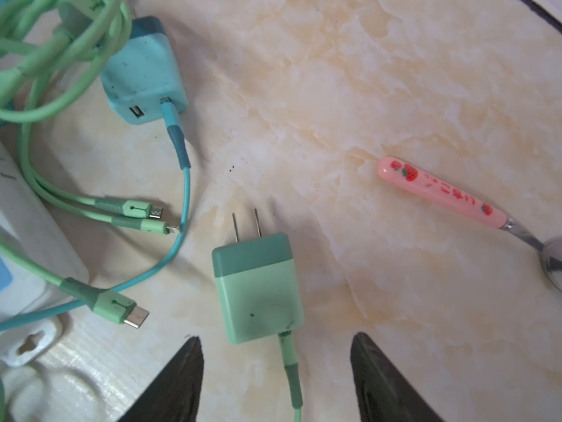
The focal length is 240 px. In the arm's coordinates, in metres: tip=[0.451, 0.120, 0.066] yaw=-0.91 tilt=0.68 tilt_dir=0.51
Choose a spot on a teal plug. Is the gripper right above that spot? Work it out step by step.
Teal plug: pixel (254, 265)
Spot straight below the gripper: (272, 330)
Error right in the image ≈ -0.009 m
Error up in the image ≈ 0.030 m
Image right, in the arm's axes = (cos(yaw), sin(yaw)) = (cos(-0.91), sin(-0.91)) = (0.614, -0.790)
Image up, in the arm's axes = (-sin(yaw), cos(yaw)) = (0.790, 0.614)
Move = error right × image right + error up × image up = -0.009 × (0.614, -0.790) + 0.030 × (0.790, 0.614) = (0.018, 0.026) m
Target = tip + move = (0.451, 0.120) + (0.018, 0.026) = (0.469, 0.146) m
Distance to move = √(0.018² + 0.026²) = 0.032 m
Lined up (within 0.02 m)? 0.032 ≥ 0.02, so no
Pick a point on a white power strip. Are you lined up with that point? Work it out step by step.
White power strip: pixel (13, 212)
Spot straight below the gripper: (272, 330)
Error right in the image ≈ -0.126 m
Error up in the image ≈ 0.052 m
Image right, in the arm's axes = (cos(yaw), sin(yaw)) = (cos(-0.91), sin(-0.91)) = (0.614, -0.790)
Image up, in the arm's axes = (-sin(yaw), cos(yaw)) = (0.790, 0.614)
Move = error right × image right + error up × image up = -0.126 × (0.614, -0.790) + 0.052 × (0.790, 0.614) = (-0.036, 0.131) m
Target = tip + move = (0.451, 0.120) + (-0.036, 0.131) = (0.415, 0.251) m
Distance to move = √((-0.036)² + 0.131²) = 0.136 m
Lined up (within 0.02 m)? 0.136 ≥ 0.02, so no
